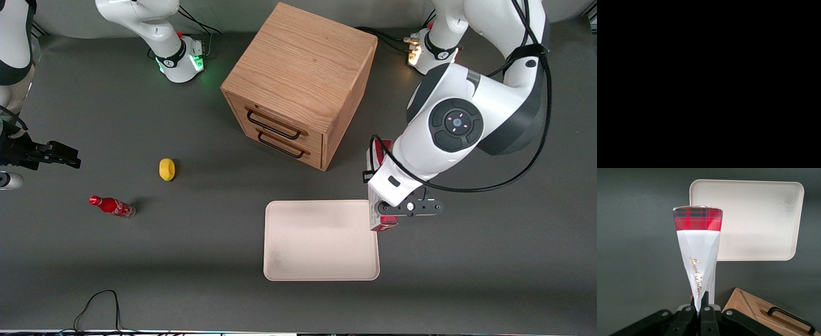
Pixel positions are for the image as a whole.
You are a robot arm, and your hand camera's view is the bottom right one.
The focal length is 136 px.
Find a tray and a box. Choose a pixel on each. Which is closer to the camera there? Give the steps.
Tray: pixel (751, 220), depth ≈ 46.2 cm
Box: pixel (698, 248), depth ≈ 12.2 cm
Depths: 12.2 < 46.2
Closer: box
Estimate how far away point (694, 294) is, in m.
0.12
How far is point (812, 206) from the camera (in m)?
0.46
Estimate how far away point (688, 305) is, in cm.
12.0
